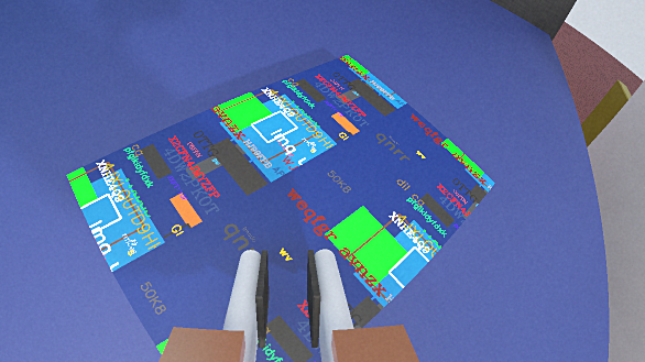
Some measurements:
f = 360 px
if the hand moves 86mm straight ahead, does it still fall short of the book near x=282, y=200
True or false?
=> false
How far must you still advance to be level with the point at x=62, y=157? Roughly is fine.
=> about 7cm
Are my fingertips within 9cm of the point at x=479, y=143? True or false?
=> false
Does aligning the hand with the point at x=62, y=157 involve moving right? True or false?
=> false
